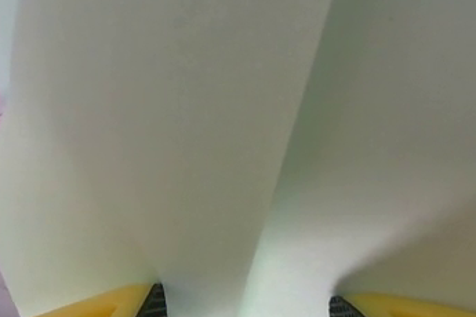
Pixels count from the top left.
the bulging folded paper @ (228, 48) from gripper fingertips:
4.9 centimetres
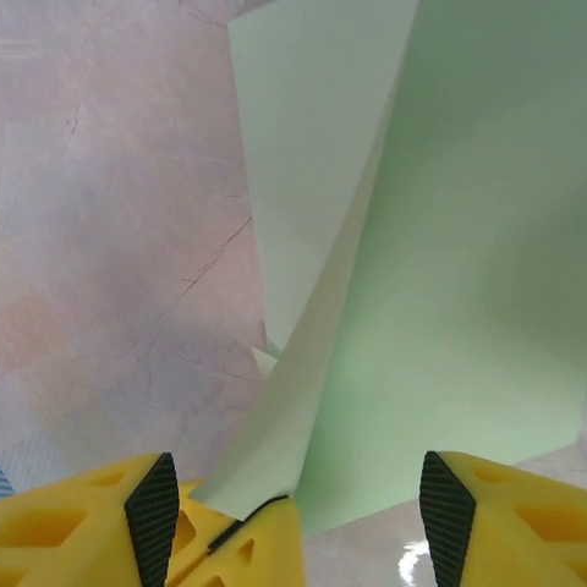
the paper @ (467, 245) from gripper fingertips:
6.3 centimetres
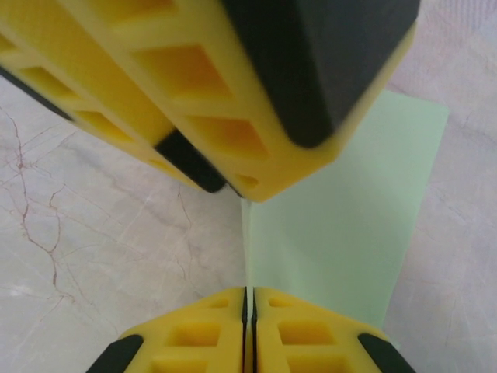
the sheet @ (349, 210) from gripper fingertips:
7.5 centimetres
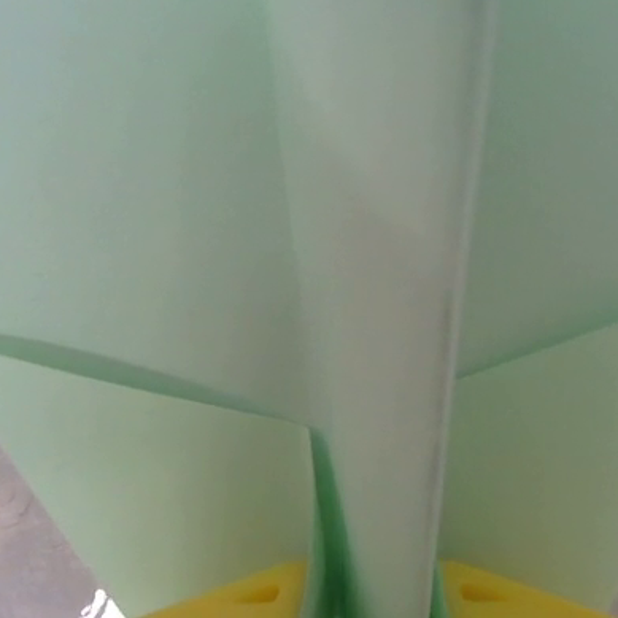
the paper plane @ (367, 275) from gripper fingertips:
4.7 centimetres
